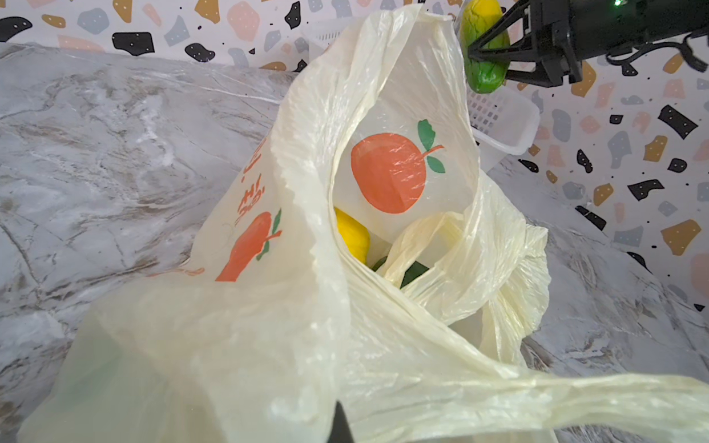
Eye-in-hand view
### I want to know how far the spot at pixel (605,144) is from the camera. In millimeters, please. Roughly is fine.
721 mm

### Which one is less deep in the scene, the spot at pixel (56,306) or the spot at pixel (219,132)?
the spot at pixel (56,306)

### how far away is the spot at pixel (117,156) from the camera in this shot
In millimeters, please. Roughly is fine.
380 mm

